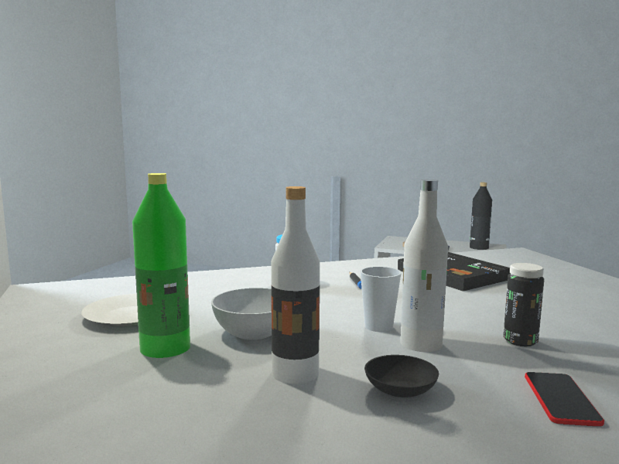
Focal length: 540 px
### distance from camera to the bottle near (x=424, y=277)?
Roughly 939 mm.

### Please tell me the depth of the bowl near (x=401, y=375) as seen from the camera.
The camera is 861 mm from the bowl near (x=401, y=375).

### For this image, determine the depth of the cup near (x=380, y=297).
1034 mm from the camera.

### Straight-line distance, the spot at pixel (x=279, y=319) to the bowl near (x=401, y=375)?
Estimated: 215 mm.

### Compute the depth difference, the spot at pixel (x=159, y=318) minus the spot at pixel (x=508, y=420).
By about 176 mm.

